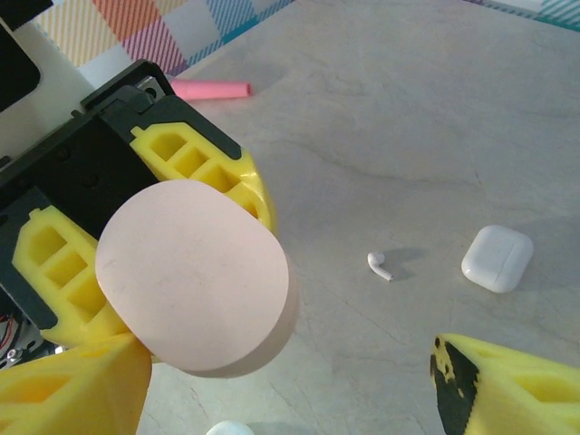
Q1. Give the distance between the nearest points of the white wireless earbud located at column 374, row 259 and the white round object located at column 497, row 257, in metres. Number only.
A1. 0.059

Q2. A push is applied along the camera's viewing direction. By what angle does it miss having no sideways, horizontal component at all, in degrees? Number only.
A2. 37

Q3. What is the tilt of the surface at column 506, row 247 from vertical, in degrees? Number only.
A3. 87

